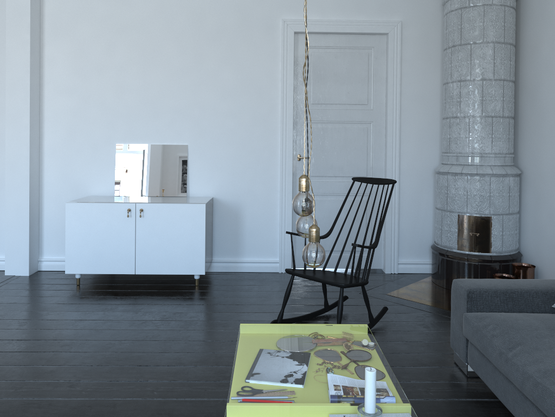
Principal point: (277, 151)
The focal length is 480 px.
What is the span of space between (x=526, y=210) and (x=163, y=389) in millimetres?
3292

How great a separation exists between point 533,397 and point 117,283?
341cm

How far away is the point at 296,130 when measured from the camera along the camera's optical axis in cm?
473

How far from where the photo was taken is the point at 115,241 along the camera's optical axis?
4.11m

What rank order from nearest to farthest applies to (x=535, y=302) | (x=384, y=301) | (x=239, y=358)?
(x=535, y=302) → (x=384, y=301) → (x=239, y=358)

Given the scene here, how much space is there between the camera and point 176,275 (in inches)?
178

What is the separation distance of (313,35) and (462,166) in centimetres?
188

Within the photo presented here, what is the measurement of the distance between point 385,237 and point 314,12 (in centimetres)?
232

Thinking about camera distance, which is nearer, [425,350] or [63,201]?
[425,350]

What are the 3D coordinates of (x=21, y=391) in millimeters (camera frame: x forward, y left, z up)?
(2386, 1278, -1196)

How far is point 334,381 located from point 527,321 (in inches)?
320

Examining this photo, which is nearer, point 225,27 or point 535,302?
point 535,302

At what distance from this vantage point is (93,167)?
15.3ft

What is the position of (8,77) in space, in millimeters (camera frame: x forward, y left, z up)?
(4434, 2495, 682)

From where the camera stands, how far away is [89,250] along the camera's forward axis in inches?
162

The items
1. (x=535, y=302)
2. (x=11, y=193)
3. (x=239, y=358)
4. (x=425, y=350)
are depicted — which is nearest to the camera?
(x=535, y=302)

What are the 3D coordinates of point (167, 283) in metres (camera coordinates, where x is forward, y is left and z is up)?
(4.28, 0.99, -1.18)

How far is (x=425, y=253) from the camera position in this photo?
472cm

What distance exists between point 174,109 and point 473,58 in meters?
2.77

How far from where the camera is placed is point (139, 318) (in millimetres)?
3393

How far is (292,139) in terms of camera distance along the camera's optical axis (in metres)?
4.66

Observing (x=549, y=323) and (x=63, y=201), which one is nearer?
(x=549, y=323)

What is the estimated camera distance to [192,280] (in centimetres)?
437
